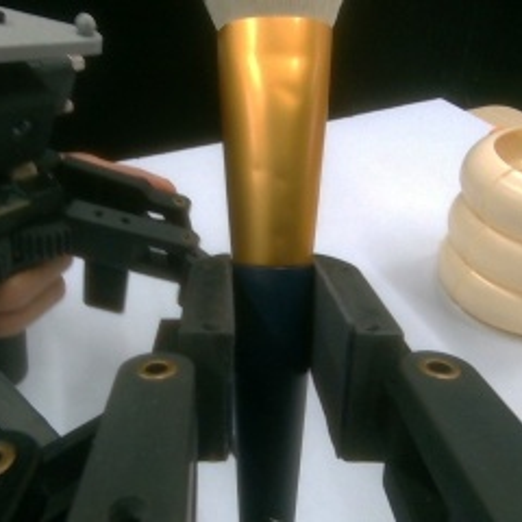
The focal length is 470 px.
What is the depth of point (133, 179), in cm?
18.2
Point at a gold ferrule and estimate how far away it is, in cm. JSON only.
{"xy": [275, 48], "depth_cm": 7.4}
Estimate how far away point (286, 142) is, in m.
0.079
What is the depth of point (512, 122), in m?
0.545
